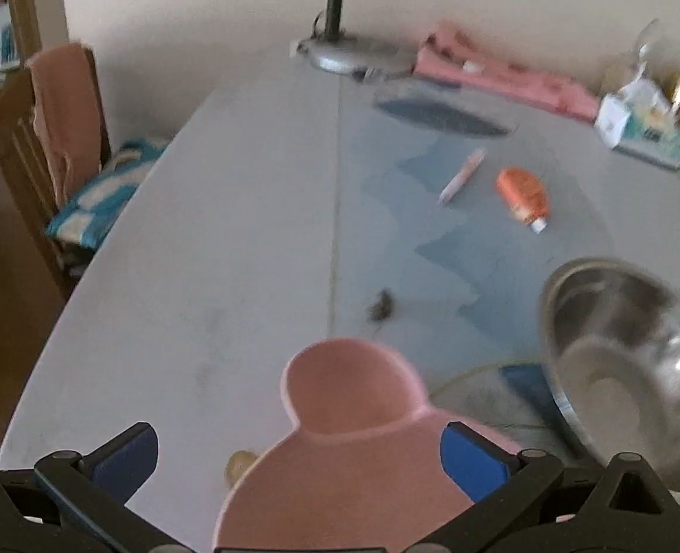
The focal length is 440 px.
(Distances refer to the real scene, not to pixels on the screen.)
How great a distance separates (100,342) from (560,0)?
1028 mm

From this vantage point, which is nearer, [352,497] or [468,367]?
[352,497]

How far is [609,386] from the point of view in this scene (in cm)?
27.1

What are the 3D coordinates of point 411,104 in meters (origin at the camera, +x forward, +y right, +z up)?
(0.578, 0.102, 0.241)

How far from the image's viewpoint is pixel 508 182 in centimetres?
42.2

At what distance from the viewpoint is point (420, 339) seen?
0.284 m

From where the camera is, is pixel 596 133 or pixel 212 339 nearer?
pixel 212 339

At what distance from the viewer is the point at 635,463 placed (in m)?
0.079

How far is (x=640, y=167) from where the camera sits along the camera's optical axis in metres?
0.574

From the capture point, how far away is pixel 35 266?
1.311 m

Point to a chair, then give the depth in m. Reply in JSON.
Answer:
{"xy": [9, 117], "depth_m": 0.558}

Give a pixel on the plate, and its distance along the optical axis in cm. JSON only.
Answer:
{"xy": [340, 459], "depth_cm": 19.8}

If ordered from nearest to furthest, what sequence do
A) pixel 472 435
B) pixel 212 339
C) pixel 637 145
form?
pixel 472 435 → pixel 212 339 → pixel 637 145

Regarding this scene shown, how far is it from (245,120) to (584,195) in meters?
0.413

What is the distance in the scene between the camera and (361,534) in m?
0.180

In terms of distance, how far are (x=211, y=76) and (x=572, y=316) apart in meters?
0.903

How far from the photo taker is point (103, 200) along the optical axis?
2.399ft

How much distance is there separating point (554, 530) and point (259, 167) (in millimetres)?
404

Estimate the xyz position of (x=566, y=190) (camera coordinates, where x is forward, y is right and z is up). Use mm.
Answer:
(465, 267, 105)
